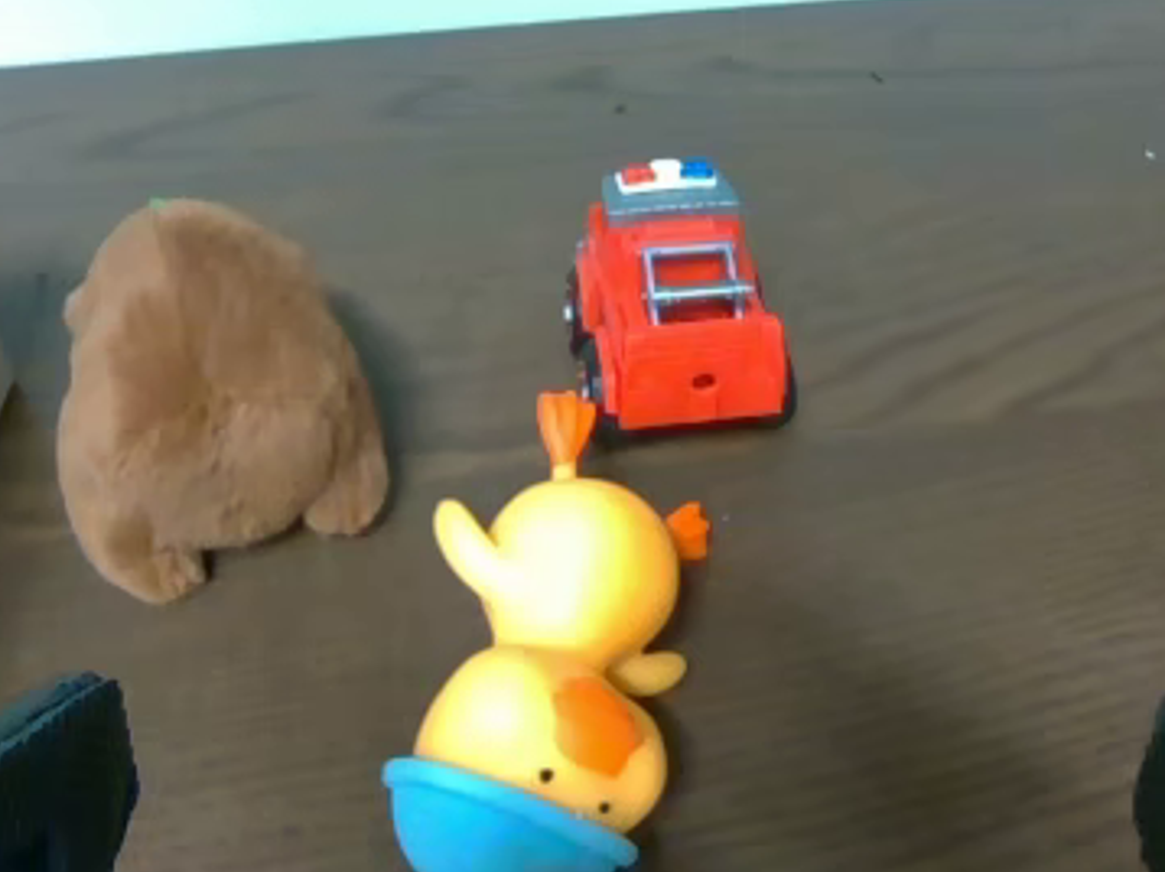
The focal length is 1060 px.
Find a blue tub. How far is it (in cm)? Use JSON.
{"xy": [509, 841], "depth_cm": 20.2}
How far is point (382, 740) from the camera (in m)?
0.26
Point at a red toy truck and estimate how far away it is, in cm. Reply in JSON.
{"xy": [681, 300], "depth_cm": 30.6}
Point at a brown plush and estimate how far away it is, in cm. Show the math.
Position in the image: (213, 440)
Edge pixels: (133, 214), (252, 545)
Size in pixels = sqrt((252 - 133)^2 + (545 - 214)^2) = 352 px
Real size ≈ 9.6 cm
Depth = focal length * real size / size in pixels = 1060 * 9.6 / 352 = 28.9 cm
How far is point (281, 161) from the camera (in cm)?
47.7
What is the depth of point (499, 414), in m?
0.35
